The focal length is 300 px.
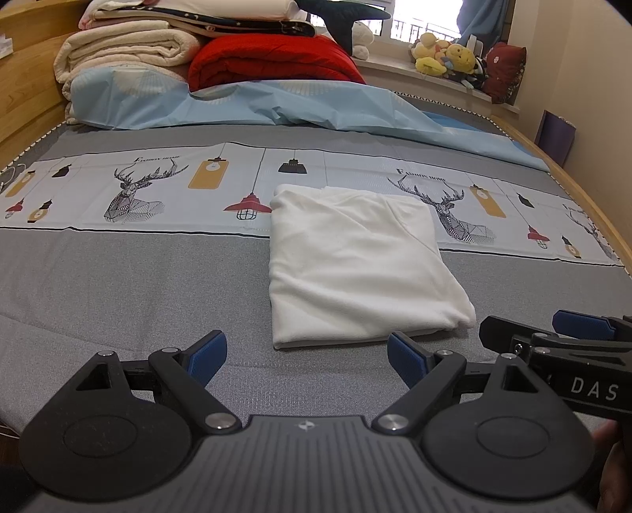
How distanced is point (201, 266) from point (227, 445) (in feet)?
1.13

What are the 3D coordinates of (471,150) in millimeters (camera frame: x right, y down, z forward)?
(518, -366, 784)

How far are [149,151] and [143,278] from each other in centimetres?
42.9

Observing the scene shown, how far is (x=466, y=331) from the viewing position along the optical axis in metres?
0.33

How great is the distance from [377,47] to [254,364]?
1.95 metres

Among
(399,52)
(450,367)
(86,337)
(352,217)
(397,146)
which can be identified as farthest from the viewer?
(399,52)

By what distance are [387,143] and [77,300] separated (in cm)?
76.9

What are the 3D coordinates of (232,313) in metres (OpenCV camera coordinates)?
(-0.087, 0.055, 0.326)

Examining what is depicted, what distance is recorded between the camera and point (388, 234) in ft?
1.25

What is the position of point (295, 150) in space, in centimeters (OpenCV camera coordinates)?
(-3.2, -26.2, 63.7)

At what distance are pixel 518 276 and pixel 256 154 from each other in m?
0.57

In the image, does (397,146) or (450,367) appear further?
(397,146)

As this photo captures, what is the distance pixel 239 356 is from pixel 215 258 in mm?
149

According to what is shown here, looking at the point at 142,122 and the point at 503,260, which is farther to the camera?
the point at 142,122

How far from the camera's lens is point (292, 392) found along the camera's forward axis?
0.878ft

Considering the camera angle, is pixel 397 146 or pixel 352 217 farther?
pixel 397 146

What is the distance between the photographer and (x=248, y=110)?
2.445 ft

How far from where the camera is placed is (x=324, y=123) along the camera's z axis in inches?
29.43

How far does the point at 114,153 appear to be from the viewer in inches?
23.58

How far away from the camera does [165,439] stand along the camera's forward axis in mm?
50

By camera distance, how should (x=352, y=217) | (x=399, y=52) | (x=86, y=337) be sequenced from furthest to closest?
(x=399, y=52) > (x=352, y=217) > (x=86, y=337)

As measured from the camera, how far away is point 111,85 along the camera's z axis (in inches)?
24.42

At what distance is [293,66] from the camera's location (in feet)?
2.35
